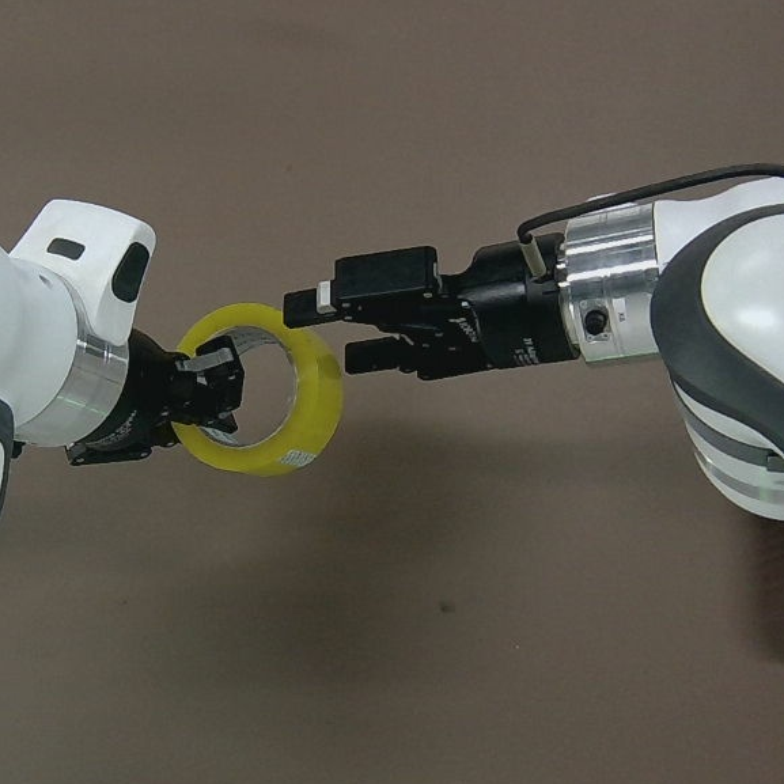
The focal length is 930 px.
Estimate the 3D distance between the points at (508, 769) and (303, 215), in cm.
53.3
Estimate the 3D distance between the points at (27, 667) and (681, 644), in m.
0.589
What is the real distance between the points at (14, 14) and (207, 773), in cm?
72.3
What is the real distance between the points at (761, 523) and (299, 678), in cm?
44.1
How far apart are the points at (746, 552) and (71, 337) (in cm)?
67.8
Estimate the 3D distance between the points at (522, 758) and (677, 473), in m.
0.291
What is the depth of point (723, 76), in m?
0.879
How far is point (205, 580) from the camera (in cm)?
84.1
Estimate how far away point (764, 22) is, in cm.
88.3
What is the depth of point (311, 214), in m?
0.872
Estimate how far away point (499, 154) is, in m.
0.876
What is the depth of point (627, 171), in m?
0.875
